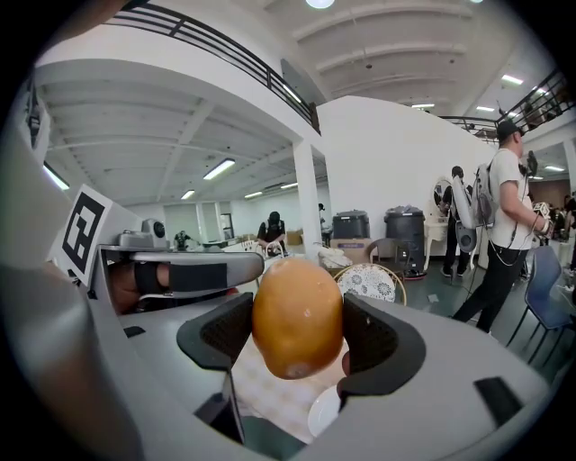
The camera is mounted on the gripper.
farther from camera: pixel [271, 141] or pixel [229, 119]?
Pixel [271, 141]
farther from camera: pixel [247, 321] or pixel [348, 149]?
Pixel [348, 149]
farther from camera: pixel [310, 112] or pixel [349, 113]?
Pixel [310, 112]
Find the depth of pixel [347, 176].
8.0 ft
